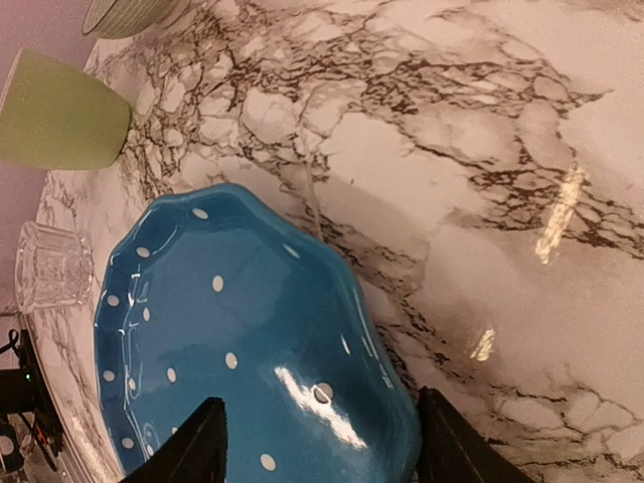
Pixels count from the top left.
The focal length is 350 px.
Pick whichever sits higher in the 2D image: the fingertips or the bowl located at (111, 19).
The bowl located at (111, 19).
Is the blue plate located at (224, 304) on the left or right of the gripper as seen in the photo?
Left.
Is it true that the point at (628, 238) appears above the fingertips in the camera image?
Yes.
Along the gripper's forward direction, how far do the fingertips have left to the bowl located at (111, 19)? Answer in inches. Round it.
6 in.
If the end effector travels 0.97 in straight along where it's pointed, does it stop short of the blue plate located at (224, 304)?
Yes.
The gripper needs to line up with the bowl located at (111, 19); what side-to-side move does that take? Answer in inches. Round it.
Left by 5 in.
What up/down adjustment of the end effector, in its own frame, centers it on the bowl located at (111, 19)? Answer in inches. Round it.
Up by 6 in.
